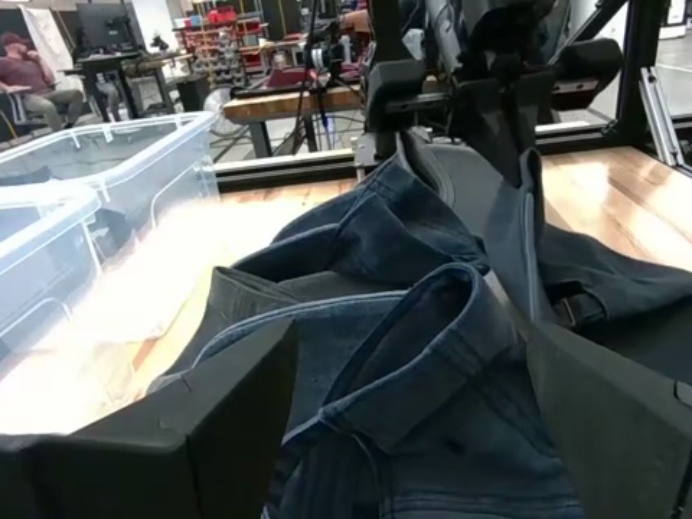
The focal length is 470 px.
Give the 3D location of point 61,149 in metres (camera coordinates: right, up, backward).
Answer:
(-0.333, 0.129, -0.570)

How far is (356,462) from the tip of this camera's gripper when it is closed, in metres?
0.132

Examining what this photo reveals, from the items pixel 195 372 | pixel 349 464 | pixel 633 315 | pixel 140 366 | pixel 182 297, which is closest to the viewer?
pixel 195 372

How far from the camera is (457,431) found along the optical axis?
0.714 ft

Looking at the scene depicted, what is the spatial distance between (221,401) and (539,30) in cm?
36.5

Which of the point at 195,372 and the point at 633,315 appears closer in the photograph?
the point at 195,372

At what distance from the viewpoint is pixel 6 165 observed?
49.4cm

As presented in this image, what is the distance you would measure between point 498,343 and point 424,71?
237mm

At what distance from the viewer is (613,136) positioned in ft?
2.411

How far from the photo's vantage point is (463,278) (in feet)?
0.698

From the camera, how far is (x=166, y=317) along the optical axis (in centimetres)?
44.2

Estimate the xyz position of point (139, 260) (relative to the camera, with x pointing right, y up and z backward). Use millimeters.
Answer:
(-179, -1, -419)

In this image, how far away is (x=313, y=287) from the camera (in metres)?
0.366

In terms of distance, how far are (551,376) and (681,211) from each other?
529 millimetres

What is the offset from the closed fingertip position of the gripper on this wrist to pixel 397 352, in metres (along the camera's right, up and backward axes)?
(0.006, -0.024, -0.110)

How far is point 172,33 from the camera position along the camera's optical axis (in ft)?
12.616

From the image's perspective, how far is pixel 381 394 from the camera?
0.199 metres

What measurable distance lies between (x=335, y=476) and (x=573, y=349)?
161mm

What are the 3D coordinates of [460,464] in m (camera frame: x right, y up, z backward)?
(0.054, -0.097, -0.216)

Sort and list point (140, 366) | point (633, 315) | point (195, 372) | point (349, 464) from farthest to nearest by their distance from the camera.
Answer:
point (140, 366)
point (633, 315)
point (349, 464)
point (195, 372)

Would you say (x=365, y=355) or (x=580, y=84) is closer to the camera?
(x=365, y=355)

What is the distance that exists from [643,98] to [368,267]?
0.584 meters

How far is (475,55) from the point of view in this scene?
33.0 cm

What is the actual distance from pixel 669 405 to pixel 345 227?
310 millimetres

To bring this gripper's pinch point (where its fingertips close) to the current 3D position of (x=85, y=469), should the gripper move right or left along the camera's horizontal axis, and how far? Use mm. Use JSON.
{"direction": "left", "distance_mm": 40}

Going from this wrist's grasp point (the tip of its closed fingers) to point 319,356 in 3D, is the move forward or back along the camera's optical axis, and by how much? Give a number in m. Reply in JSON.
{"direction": "forward", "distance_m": 0.120}

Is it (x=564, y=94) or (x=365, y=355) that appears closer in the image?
(x=365, y=355)
